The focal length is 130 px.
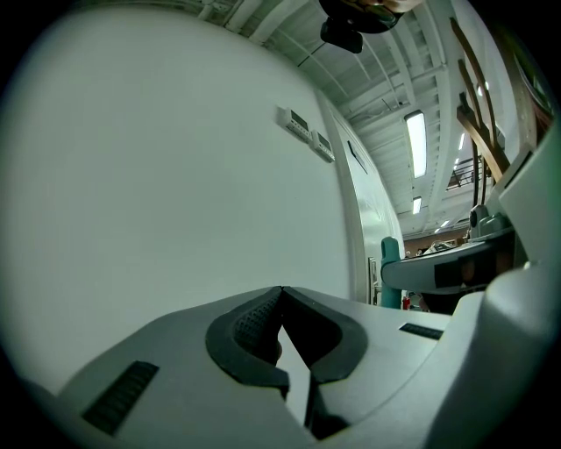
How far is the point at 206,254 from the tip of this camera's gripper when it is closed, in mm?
91

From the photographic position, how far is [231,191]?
162 mm

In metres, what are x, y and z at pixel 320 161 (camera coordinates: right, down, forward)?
(0.113, -0.178, 0.350)

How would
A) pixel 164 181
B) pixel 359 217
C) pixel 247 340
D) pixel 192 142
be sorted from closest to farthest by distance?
pixel 247 340
pixel 164 181
pixel 192 142
pixel 359 217

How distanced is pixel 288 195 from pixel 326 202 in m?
0.13

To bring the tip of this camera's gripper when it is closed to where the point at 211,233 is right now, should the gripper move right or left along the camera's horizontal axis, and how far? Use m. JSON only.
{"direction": "left", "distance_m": 0.085}

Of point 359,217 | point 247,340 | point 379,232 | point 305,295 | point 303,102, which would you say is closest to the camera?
point 247,340

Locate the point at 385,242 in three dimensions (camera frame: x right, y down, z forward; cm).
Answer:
(11.9, 2.1, 12.8)

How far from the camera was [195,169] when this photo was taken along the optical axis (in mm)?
136

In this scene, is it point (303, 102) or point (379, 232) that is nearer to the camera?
point (303, 102)

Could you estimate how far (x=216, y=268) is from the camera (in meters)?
0.13

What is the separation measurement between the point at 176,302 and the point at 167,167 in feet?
0.47

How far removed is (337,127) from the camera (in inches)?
19.85

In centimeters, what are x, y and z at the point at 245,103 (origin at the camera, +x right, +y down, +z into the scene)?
(-7.3, -25.2, 21.4)

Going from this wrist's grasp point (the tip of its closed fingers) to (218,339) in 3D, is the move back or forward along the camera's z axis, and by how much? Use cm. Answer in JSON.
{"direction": "back", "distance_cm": 6.7}

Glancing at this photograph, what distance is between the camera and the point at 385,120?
3.142ft

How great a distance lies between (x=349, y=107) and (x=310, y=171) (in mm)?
1247

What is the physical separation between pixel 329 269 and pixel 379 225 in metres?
0.77

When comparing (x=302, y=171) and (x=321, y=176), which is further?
(x=321, y=176)

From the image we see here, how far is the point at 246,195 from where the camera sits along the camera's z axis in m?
0.17

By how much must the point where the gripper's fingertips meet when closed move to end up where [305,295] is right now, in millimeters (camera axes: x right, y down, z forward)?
(10, -2, -22)

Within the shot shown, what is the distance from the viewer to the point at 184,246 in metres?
0.12

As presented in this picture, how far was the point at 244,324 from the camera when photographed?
0.06m

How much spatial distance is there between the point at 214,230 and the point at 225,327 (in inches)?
4.29

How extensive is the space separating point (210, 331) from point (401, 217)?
13.188 feet

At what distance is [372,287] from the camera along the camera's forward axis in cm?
44.8

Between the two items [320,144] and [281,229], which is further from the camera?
[320,144]
